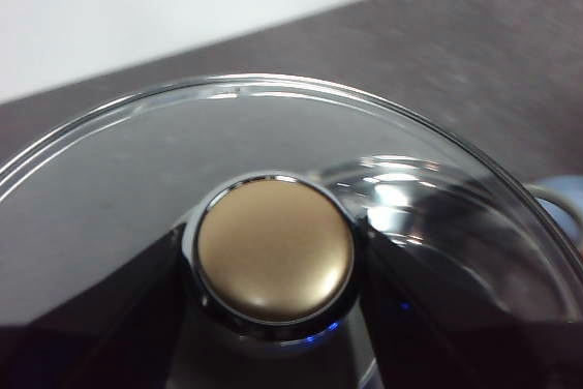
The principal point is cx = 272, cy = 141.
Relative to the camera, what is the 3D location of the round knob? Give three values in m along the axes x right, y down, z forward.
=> 0.001, 0.023, 0.104
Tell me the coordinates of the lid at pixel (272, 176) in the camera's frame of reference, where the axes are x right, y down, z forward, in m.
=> 0.000, 0.009, 0.114
